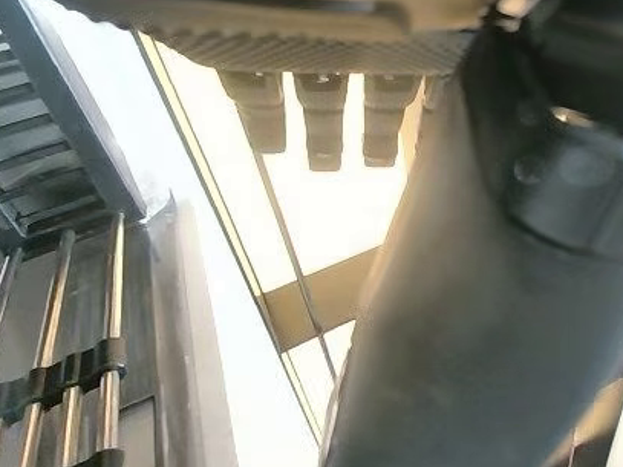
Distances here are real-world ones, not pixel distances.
Question: Distance, the spot at pixel <508, 391> to the spot at pixel <187, 369>?
Answer: Around 19.1 cm

Question: What is the distance between the camera and the spot at pixel <527, 383>?
Answer: Around 6.0 cm

Question: What's the depth of the spot at pixel <349, 466> in this frame?
Answer: Around 8.3 cm

Question: I want to know how far the spot at pixel <187, 369> is from the camera.
Answer: Around 22.9 cm

Question: From this vantage point, how far off is the spot at pixel <314, 65>?
Answer: Around 8.2 cm

Question: how about the spot at pixel <544, 432>, is it farther than 5 cm from the camera
(yes/no)
Answer: Yes

Question: How far are the spot at pixel <314, 65> and the spot at pixel <349, 466> from each other?
Answer: Around 7.0 cm

